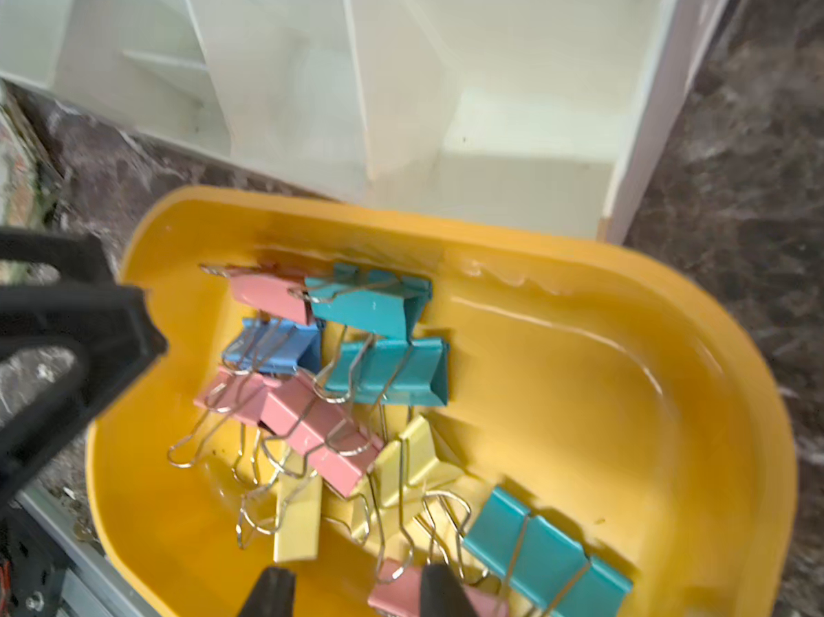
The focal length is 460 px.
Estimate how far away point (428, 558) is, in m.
0.19
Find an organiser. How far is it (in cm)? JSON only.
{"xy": [438, 66], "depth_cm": 17.8}
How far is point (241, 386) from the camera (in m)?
0.23
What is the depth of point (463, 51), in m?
0.17
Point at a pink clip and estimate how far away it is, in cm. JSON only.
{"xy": [291, 396], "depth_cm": 20.2}
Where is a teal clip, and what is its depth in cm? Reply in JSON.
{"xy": [374, 301], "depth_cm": 19.1}
